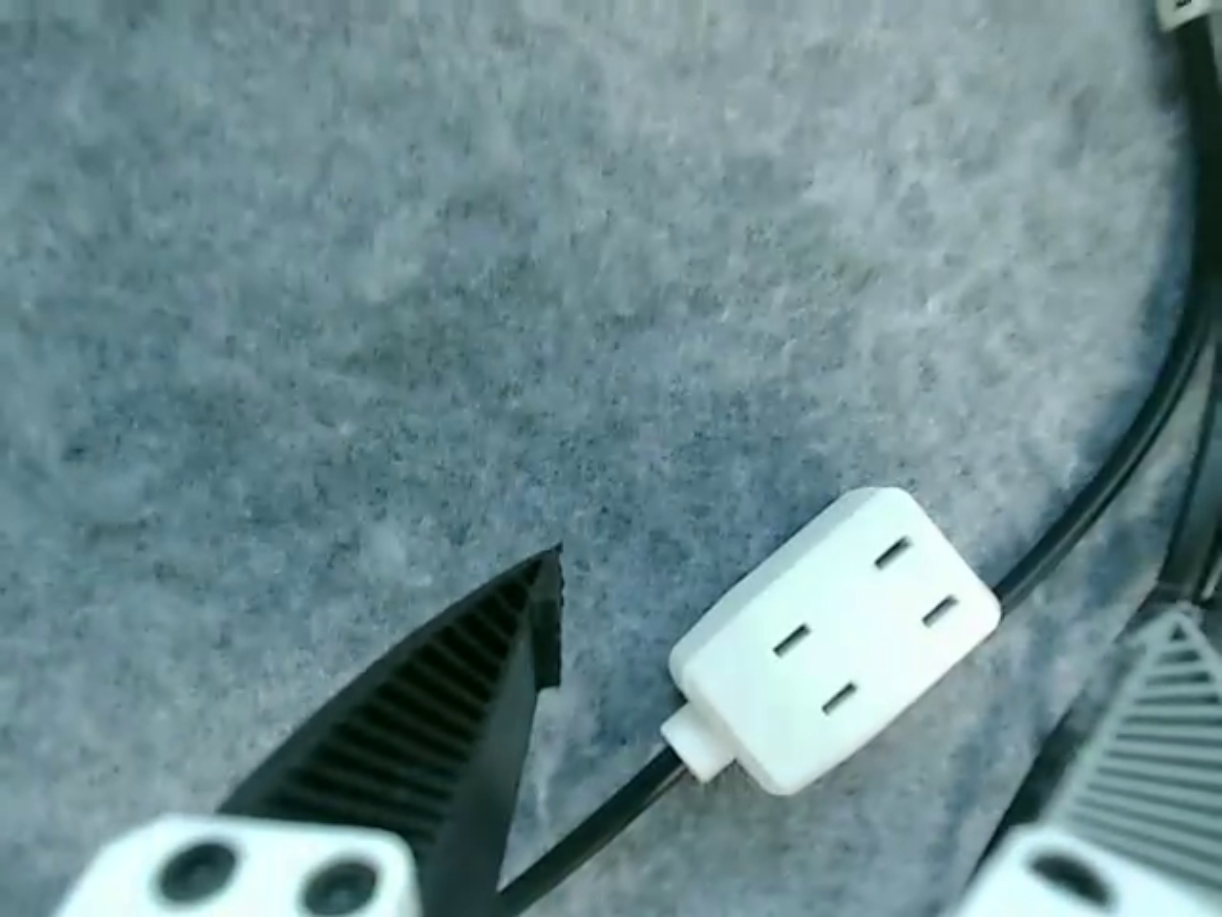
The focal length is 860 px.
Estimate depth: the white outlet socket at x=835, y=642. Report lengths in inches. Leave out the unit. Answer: 5.4
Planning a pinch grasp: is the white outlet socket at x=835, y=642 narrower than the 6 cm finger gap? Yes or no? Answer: Yes.
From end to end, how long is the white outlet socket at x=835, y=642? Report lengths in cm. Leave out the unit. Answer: 5.7
